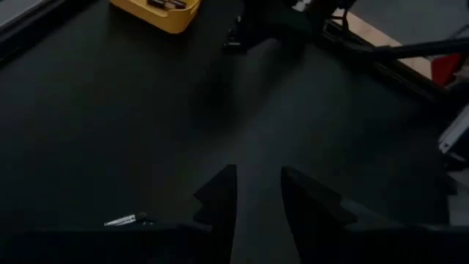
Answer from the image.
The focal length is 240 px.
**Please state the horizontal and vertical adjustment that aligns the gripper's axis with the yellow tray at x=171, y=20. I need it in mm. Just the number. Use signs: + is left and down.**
[+114, -97]

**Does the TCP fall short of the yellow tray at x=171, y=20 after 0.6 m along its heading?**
No.

